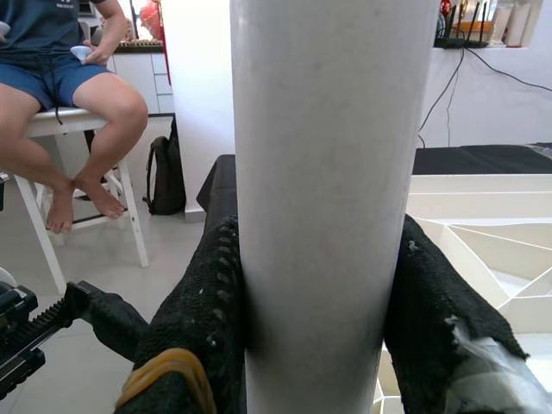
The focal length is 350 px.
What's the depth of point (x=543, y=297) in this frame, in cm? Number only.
26.5
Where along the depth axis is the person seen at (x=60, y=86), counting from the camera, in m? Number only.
1.038
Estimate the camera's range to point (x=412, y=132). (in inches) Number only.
2.3
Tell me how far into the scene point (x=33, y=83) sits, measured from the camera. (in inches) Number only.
39.7
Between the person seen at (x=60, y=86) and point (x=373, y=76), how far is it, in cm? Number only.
122.7
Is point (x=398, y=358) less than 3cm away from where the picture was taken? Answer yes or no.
no
